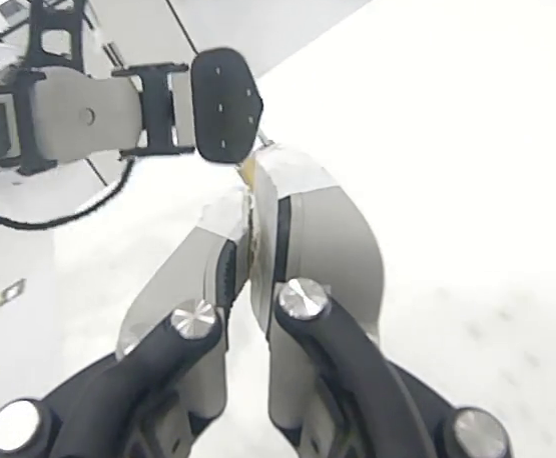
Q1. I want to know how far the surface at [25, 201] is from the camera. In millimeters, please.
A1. 2918 mm, roughly.

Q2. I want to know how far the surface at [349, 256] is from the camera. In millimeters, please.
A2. 105 mm, roughly.

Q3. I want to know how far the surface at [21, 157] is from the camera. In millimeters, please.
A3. 251 mm, roughly.

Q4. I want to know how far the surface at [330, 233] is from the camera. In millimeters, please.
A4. 105 mm, roughly.

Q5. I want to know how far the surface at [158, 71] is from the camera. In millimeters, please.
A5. 272 mm, roughly.

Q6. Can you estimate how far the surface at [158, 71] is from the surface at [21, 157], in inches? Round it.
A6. 4 in

